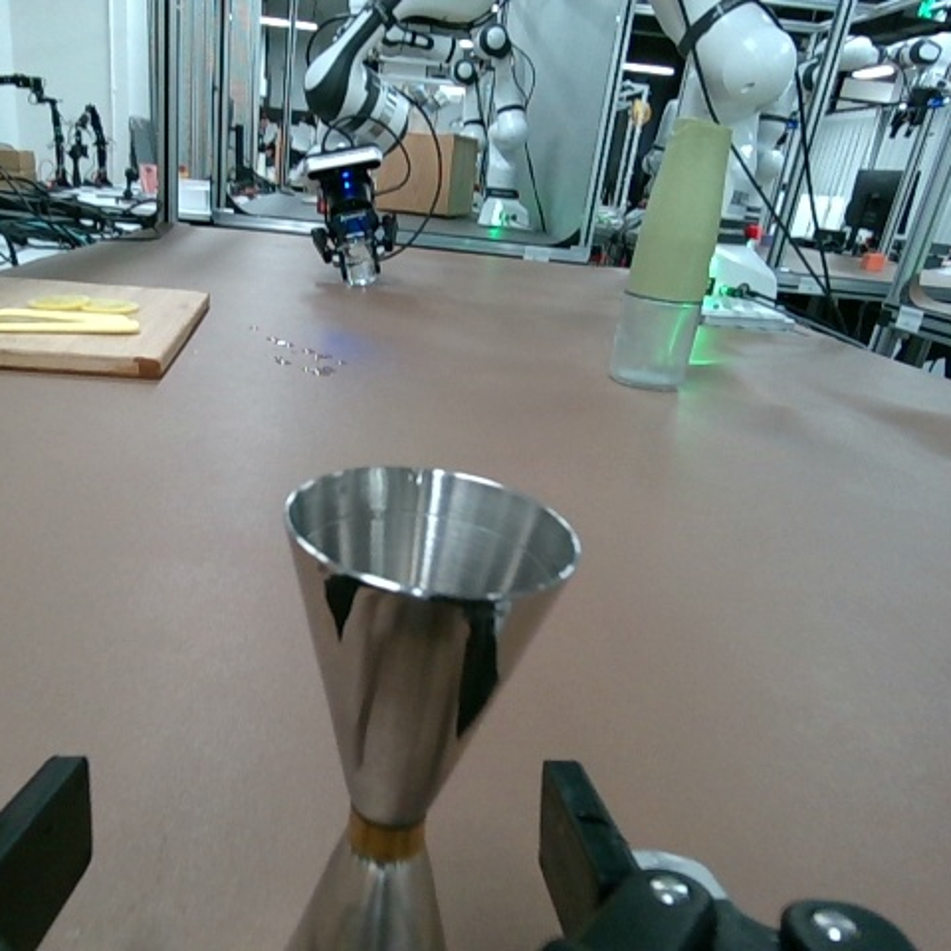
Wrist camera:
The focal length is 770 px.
Measured against the claw, the jigger lies right.
In the gripper's camera frame, the direction toward the jigger is up.
